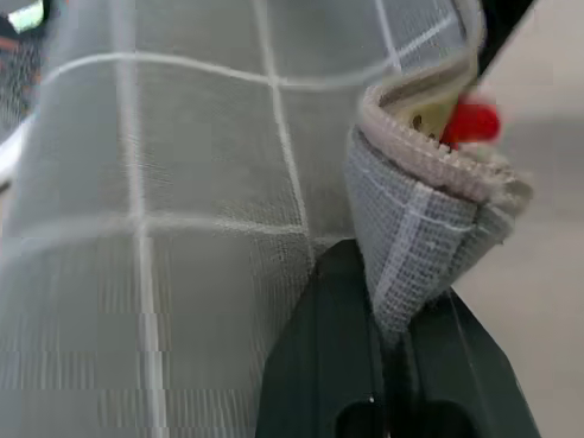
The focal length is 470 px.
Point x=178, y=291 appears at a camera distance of 8.1 centimeters.
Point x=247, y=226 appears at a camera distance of 9.3 centimeters.
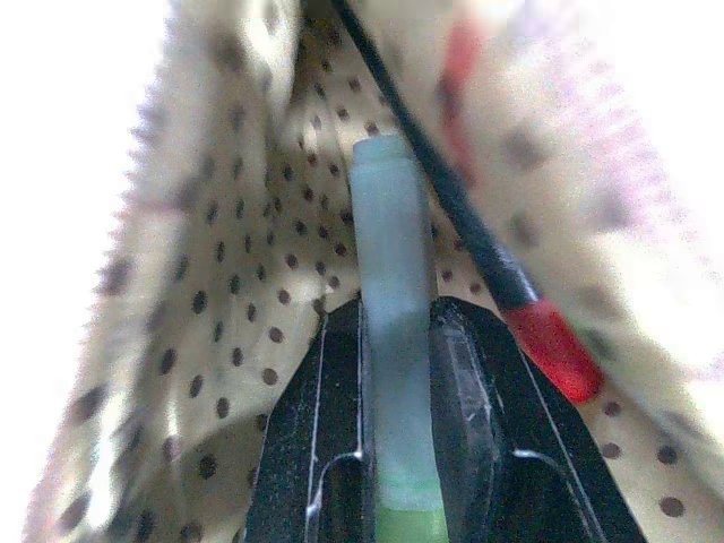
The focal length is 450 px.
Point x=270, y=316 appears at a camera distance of 11.3 centimeters.
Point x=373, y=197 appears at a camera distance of 9.4 centimeters.
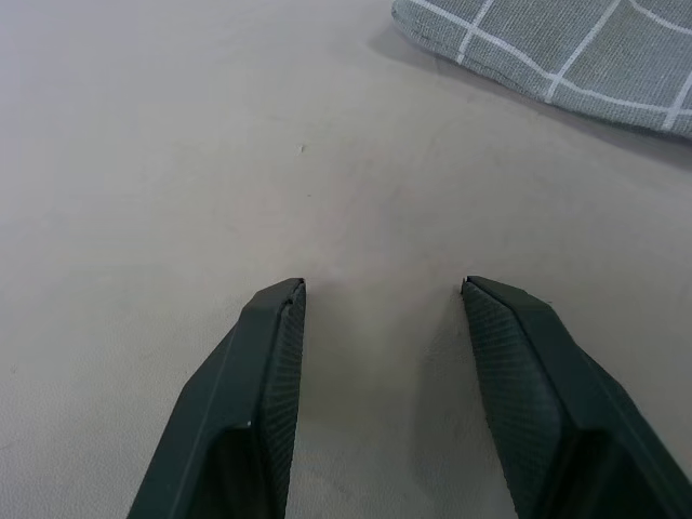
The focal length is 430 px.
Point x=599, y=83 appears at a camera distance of 12.5 centimeters.
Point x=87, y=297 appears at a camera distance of 10.5 centimeters.
